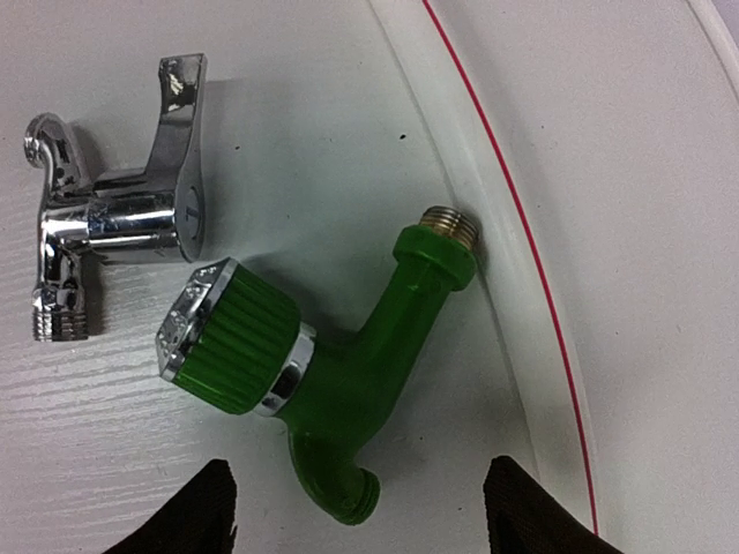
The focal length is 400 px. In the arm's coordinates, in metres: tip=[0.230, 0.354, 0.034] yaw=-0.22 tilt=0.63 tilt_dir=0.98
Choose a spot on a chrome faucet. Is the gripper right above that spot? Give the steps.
Chrome faucet: pixel (116, 219)
Where the gripper would land: (351, 453)
Error right in the picture ≈ -0.069 m
Error up in the picture ≈ 0.067 m
Picture right, in the arm's axes = (cos(yaw), sin(yaw)) = (cos(-0.22), sin(-0.22)) = (0.976, -0.218)
Picture up, in the arm's axes = (-sin(yaw), cos(yaw)) = (0.218, 0.976)
Move = error right × picture right + error up × picture up = -0.069 × (0.976, -0.218) + 0.067 × (0.218, 0.976) = (-0.053, 0.080) m
Target = tip + move = (0.230, 0.354) + (-0.053, 0.080) = (0.177, 0.434) m
Distance to move = √((-0.053)² + 0.080²) = 0.096 m
Lined up (within 0.02 m)? 0.096 ≥ 0.02, so no
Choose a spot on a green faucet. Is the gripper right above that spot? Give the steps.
Green faucet: pixel (335, 369)
Where the gripper would land: (351, 453)
Error right in the picture ≈ -0.006 m
Error up in the picture ≈ 0.027 m
Picture right, in the arm's axes = (cos(yaw), sin(yaw)) = (cos(-0.22), sin(-0.22)) = (0.976, -0.218)
Picture up, in the arm's axes = (-sin(yaw), cos(yaw)) = (0.218, 0.976)
Move = error right × picture right + error up × picture up = -0.006 × (0.976, -0.218) + 0.027 × (0.218, 0.976) = (0.000, 0.028) m
Target = tip + move = (0.230, 0.354) + (0.000, 0.028) = (0.230, 0.382) m
Distance to move = √(0.000² + 0.028²) = 0.028 m
Lined up (within 0.02 m)? 0.028 ≥ 0.02, so no
